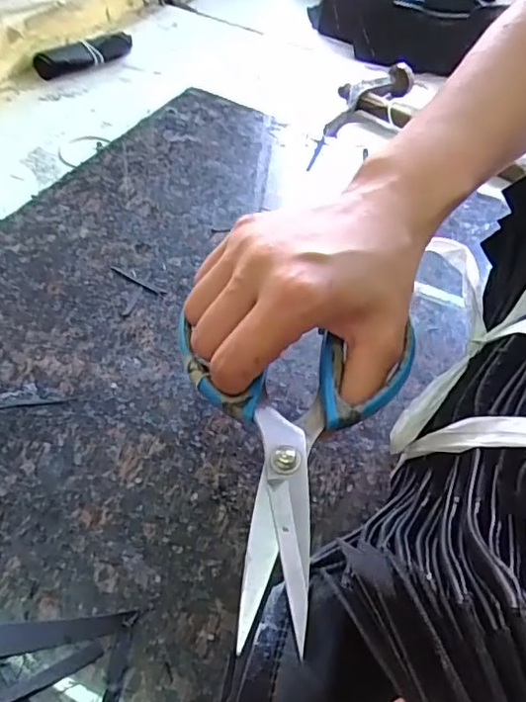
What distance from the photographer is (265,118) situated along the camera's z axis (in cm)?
53.1

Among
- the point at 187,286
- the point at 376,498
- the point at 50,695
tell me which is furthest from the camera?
the point at 187,286

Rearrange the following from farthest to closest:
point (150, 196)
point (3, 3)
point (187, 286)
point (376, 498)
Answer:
point (3, 3) > point (150, 196) > point (187, 286) > point (376, 498)

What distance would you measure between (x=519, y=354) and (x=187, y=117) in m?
0.403

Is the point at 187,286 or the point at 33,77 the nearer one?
the point at 187,286

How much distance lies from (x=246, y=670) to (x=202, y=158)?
39.9 cm

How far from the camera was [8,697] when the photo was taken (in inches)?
8.88

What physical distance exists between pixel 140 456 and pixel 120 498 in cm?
2.6

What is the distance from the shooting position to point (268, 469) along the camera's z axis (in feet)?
0.784

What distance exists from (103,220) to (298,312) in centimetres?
23.2

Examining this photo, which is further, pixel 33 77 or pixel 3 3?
pixel 33 77

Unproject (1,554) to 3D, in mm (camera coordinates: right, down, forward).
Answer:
(-123, 95, 264)

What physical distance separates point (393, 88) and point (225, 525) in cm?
51.3

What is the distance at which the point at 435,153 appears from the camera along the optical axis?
28.4cm

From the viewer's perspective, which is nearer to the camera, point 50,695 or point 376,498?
point 50,695

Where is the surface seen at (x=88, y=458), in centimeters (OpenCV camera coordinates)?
(-9.3, 5.7, 29.9)

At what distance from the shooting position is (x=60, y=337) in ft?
1.139

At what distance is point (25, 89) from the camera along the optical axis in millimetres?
567

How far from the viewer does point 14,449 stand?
298 millimetres

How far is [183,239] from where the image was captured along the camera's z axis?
0.413m

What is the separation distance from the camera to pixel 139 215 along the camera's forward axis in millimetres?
426

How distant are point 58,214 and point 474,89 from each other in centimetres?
29.1

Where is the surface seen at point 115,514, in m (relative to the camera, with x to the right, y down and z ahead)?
(-0.074, 0.082, 0.281)
